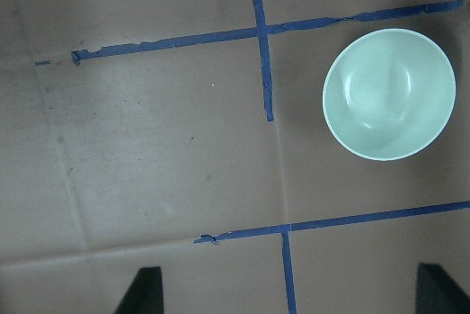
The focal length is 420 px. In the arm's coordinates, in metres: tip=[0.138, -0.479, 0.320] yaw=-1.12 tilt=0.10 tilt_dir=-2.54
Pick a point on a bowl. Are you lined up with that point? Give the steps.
Bowl: at (389, 93)
Going straight down, the gripper lands at: (263, 120)
Gap right in the image ≈ 0.143 m
Gap up in the image ≈ 0.030 m
Image right, in the arm's axes = (cos(yaw), sin(yaw)) = (cos(-1.12), sin(-1.12)) = (0.436, -0.900)
Image up, in the arm's axes = (-sin(yaw), cos(yaw)) = (0.900, 0.436)
Move = gap right · image right + gap up · image up = 0.143 · (0.436, -0.900) + 0.030 · (0.900, 0.436) = (0.089, -0.116) m
Target = tip + move = (0.138, -0.479) + (0.089, -0.116) = (0.227, -0.595) m
Distance to move = √(0.089² + (-0.116)²) = 0.146 m
Lined up (within 0.02 m)? 0.146 ≥ 0.02, so no
